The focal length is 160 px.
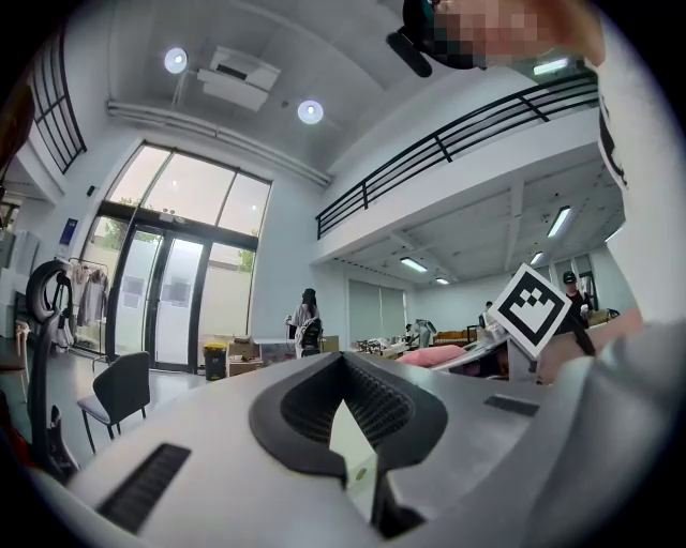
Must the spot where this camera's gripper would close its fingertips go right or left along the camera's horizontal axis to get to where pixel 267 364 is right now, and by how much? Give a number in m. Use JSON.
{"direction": "left", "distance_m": 1.152}

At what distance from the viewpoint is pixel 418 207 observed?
1987 mm

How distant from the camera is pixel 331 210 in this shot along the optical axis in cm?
394.8

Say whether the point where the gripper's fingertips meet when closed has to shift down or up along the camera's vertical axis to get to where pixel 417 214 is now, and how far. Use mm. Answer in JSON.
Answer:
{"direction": "up", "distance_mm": 882}

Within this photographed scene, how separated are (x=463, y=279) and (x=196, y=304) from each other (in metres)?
8.127

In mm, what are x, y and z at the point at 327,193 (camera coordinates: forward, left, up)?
(4359, 408, 2315)

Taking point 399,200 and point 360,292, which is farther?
point 360,292

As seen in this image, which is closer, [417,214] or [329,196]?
[417,214]

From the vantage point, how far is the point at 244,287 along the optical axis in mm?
2993

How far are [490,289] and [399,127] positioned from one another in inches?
238.52

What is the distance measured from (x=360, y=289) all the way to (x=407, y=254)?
182.1 cm

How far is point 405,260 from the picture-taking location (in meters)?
3.404

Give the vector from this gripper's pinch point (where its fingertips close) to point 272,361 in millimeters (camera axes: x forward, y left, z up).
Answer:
(2160, 1099, -1343)

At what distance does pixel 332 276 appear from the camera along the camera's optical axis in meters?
4.210

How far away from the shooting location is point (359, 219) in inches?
110.85

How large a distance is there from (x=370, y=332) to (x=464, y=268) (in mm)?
3777

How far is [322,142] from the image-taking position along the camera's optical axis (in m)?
3.891

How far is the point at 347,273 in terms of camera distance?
15.014 ft

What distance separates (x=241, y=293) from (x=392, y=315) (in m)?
4.976

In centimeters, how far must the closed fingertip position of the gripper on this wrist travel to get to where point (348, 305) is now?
440.4

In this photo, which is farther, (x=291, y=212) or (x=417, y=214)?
(x=291, y=212)

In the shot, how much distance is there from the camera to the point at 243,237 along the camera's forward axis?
3.137 metres

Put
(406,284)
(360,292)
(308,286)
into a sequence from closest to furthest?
(308,286)
(360,292)
(406,284)

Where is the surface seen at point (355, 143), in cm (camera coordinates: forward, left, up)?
(333.8, -33.4, 318.5)

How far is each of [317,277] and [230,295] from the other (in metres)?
1.954

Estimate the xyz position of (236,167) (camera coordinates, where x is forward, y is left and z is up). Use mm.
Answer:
(3204, 2636, 2664)

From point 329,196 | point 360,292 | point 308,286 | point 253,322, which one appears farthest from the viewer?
point 360,292
